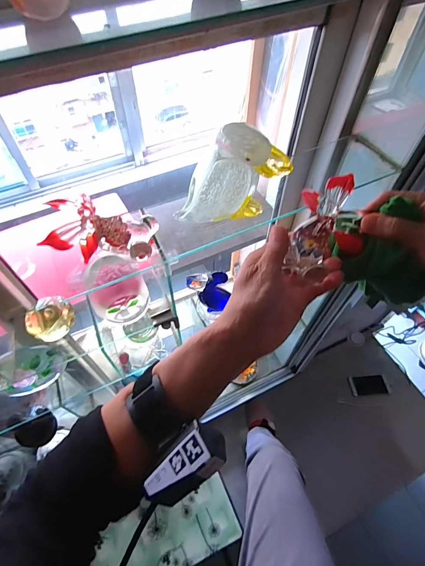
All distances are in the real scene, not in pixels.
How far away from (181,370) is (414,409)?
4.000ft

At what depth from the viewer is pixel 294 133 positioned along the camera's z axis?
0.503m

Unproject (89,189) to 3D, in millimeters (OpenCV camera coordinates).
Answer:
(-697, -538, 1688)

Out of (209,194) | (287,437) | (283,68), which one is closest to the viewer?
(209,194)

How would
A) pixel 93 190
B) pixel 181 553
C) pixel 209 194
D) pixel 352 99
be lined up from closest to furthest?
pixel 209 194
pixel 352 99
pixel 181 553
pixel 93 190

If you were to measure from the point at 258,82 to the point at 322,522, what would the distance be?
132.1 centimetres

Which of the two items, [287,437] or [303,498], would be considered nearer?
[303,498]

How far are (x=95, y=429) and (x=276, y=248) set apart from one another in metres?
0.221

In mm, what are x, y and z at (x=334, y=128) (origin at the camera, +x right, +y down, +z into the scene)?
(191, -246, 485)

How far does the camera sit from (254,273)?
0.923 feet

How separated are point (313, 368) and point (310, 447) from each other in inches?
10.38

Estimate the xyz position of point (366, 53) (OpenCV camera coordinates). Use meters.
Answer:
(0.198, -0.298, 0.392)

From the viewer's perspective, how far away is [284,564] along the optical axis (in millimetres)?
529

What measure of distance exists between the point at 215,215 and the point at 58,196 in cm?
156.5

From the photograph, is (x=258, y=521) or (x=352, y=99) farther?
(x=258, y=521)

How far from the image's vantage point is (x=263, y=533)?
0.584m

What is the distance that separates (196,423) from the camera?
25.7 centimetres

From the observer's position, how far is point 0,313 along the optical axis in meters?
0.440

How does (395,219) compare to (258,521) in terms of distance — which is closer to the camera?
(395,219)

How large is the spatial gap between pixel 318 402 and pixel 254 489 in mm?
621

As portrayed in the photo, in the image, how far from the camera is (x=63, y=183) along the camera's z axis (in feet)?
5.319

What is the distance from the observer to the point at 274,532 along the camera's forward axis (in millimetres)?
568

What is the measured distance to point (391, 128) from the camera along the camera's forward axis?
423 mm
